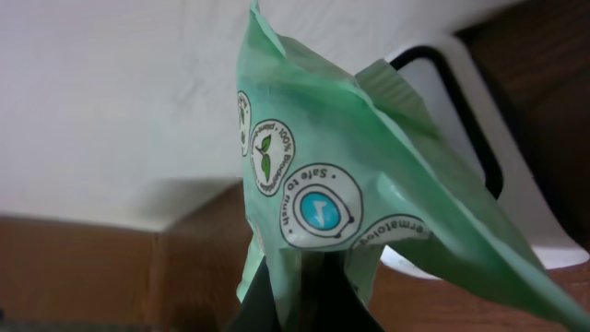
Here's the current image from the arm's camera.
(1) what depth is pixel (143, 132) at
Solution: 351 mm
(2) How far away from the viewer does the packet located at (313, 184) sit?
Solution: 71 mm
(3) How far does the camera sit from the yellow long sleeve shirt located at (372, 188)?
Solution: The camera can't see the yellow long sleeve shirt from here.
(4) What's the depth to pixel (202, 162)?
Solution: 433 mm
